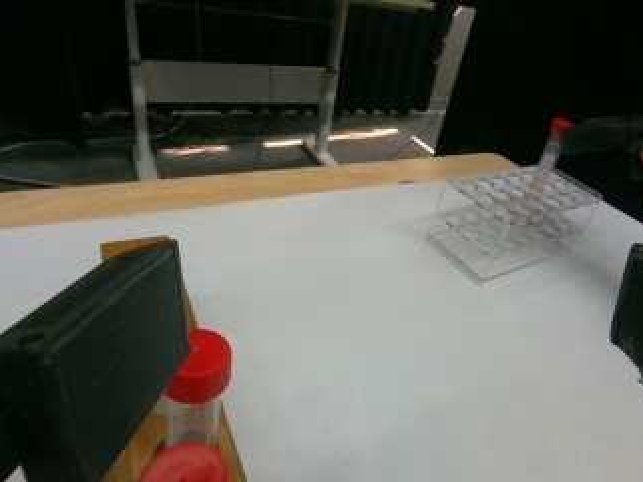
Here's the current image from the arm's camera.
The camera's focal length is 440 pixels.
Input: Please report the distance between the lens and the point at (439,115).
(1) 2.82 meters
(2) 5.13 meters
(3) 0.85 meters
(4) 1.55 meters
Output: 1
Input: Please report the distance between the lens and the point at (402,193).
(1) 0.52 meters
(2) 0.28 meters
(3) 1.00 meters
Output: 1
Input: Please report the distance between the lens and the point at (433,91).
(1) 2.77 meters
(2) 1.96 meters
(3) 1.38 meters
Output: 1
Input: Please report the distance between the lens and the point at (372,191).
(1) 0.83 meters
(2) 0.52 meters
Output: 2
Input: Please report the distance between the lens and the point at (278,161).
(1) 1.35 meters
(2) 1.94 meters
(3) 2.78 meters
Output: 2
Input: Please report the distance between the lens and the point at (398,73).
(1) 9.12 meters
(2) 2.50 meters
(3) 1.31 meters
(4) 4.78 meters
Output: 2
